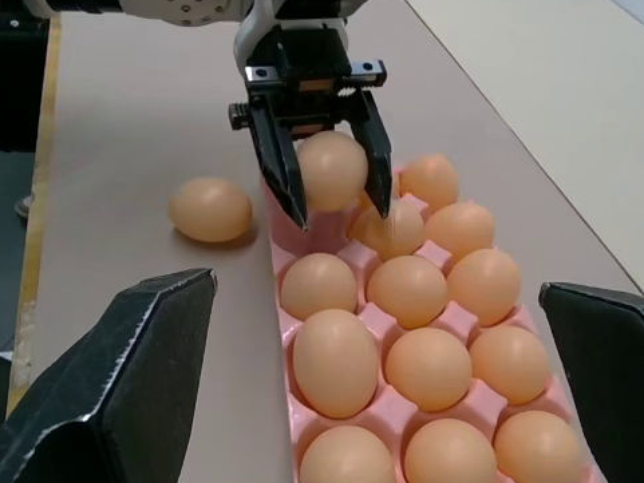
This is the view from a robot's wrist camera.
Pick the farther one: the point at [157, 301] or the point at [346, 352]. point at [346, 352]
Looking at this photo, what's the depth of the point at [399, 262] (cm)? 28.1
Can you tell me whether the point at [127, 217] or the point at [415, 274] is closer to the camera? point at [415, 274]
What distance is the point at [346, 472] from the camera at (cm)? 20.2
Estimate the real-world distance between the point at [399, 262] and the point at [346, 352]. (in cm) 6.8
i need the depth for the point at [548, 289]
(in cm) 10.1
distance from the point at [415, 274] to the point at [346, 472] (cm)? 10.8
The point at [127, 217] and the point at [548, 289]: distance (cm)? 28.5
